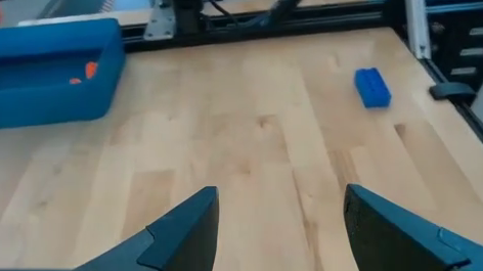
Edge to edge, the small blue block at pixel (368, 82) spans 4 centimetres.
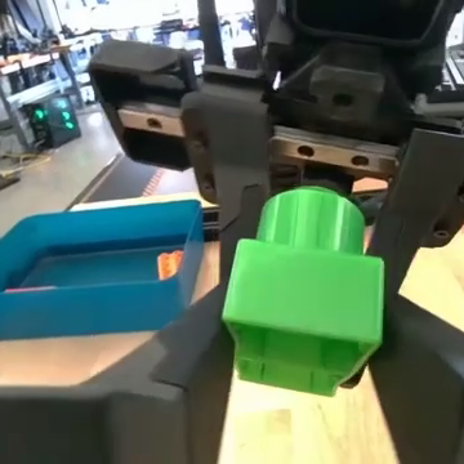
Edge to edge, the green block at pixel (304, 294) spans 3 centimetres.
